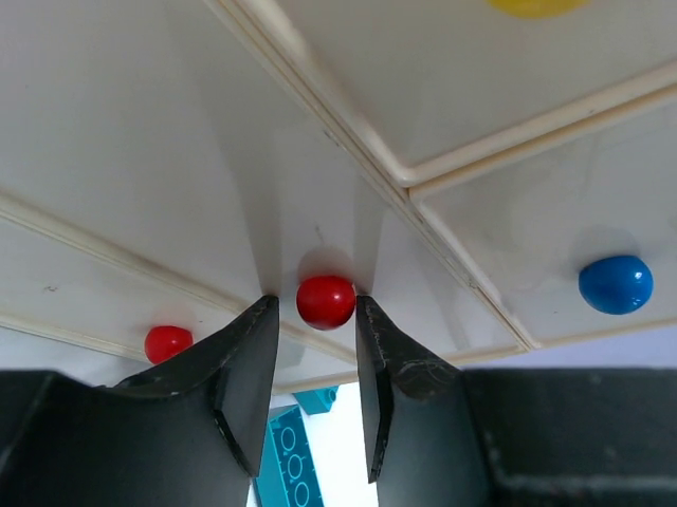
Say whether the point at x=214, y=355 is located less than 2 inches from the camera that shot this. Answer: No
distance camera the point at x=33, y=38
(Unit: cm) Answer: The distance from the camera to the point at x=33, y=38 is 6.6 centimeters.
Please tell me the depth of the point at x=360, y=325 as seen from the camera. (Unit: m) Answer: In camera coordinates, the point at x=360, y=325 has a depth of 0.123 meters.
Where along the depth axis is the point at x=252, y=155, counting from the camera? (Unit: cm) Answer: The point at x=252, y=155 appears at a camera distance of 8.8 centimeters.
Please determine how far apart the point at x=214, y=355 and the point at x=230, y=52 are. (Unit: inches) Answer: As the crow flies, the point at x=214, y=355 to the point at x=230, y=52 is 2.3 inches.
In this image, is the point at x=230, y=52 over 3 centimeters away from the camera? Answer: Yes
